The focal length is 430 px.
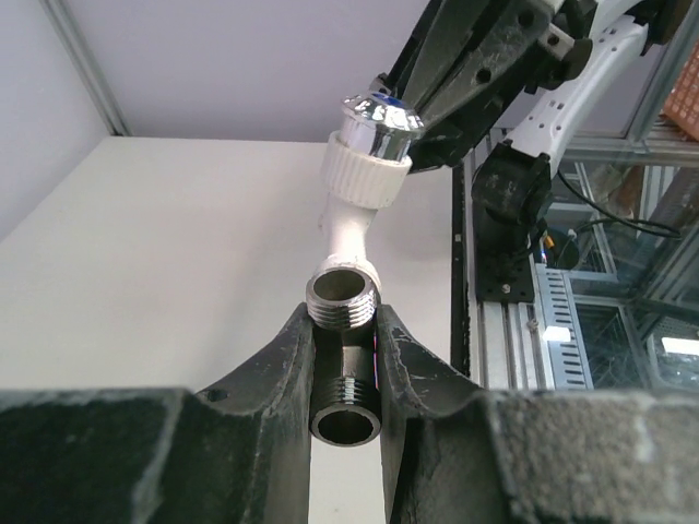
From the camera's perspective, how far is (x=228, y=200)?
27.90 inches

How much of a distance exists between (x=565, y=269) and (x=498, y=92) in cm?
38.9

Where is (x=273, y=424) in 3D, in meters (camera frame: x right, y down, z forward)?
(-0.011, 0.023, 0.061)

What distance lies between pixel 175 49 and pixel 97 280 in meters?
0.46

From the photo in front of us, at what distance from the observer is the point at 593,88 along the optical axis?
18.57 inches

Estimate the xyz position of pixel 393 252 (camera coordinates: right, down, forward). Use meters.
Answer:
(0.058, -0.014, 0.601)

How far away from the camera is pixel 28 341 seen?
537 mm

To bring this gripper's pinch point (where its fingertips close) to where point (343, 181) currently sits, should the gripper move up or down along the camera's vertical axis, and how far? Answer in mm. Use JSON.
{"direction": "up", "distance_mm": 53}

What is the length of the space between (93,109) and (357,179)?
0.91 metres

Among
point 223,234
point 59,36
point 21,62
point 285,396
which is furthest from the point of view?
point 59,36

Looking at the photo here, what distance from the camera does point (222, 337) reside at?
522mm

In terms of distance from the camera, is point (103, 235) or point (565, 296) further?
point (103, 235)

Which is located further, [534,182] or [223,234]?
[223,234]

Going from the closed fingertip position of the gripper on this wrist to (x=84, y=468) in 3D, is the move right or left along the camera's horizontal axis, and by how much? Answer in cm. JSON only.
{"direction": "left", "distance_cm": 1.7}

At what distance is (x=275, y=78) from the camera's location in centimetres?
79.2

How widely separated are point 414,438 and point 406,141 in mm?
134

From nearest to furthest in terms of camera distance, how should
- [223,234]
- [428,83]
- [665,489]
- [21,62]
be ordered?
1. [665,489]
2. [428,83]
3. [223,234]
4. [21,62]

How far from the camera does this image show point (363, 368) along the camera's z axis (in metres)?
0.13

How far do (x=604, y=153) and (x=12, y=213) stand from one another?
1.02 m

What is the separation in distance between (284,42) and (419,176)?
336 mm

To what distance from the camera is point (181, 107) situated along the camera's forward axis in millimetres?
871

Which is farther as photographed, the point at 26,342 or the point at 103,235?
the point at 103,235

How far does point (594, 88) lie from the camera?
472mm

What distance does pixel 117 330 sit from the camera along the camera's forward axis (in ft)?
1.77

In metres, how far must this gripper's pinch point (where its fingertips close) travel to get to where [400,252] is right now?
0.46

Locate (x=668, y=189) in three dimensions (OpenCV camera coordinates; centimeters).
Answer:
(52.9, -12.3, 70.4)

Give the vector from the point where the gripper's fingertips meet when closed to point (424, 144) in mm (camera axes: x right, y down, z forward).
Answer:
(44, -88, 101)
